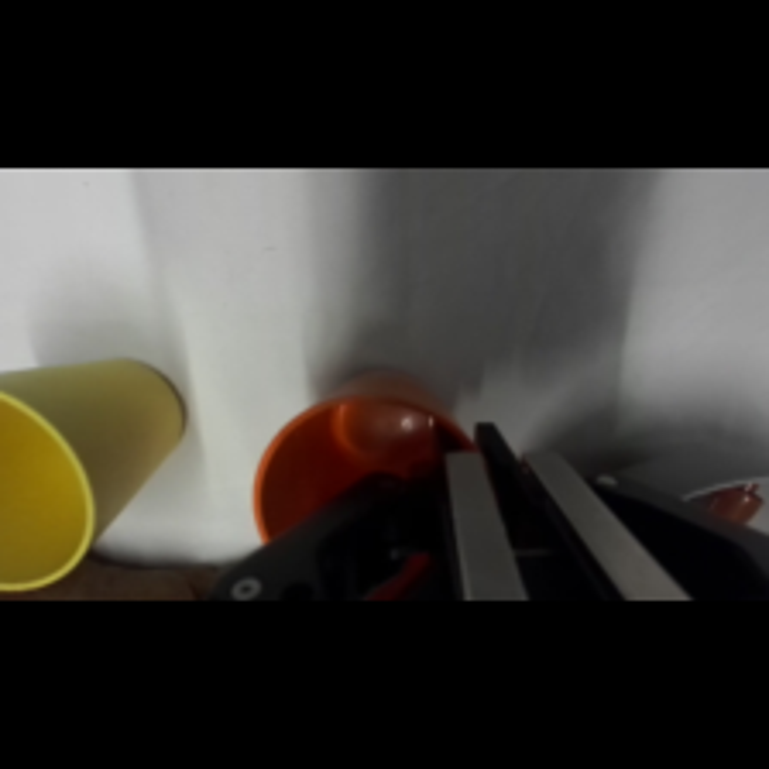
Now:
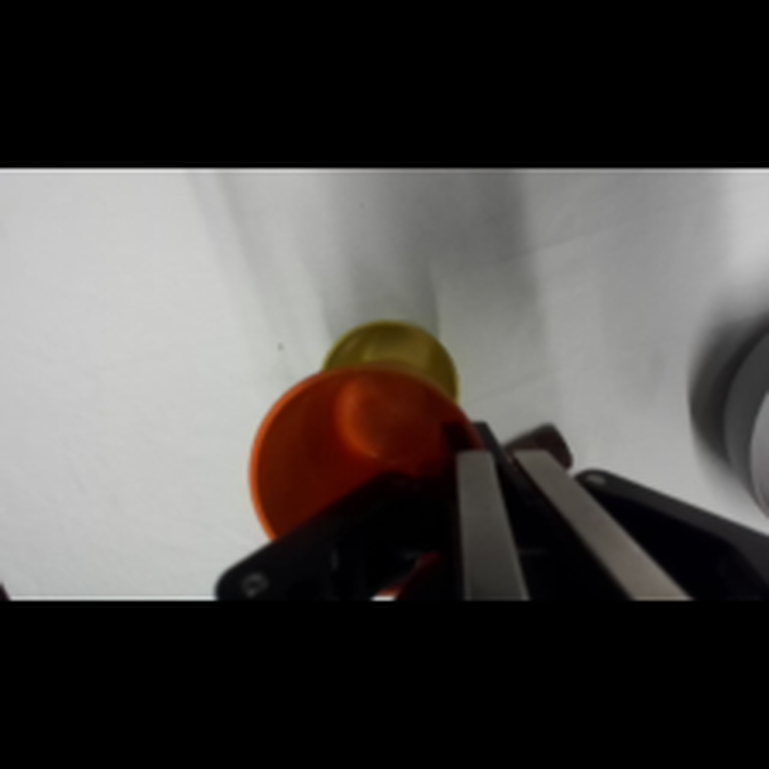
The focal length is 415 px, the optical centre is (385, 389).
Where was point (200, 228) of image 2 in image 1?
out of view
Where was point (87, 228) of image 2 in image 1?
out of view
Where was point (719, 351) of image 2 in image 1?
hidden
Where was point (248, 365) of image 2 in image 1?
out of view
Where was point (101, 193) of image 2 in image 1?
out of view
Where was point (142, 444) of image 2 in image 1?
out of view
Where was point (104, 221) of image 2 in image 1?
out of view
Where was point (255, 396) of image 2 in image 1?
out of view
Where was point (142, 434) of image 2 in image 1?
out of view
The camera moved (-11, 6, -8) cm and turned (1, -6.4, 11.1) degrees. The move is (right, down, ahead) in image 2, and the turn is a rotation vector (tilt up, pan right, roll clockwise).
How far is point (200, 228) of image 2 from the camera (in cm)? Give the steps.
Same point in image 1: out of view, so can't triangulate
Depth ≈ 29.4 cm
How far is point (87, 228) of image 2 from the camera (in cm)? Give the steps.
Same point in image 1: out of view, so can't triangulate
Depth ≈ 30.3 cm
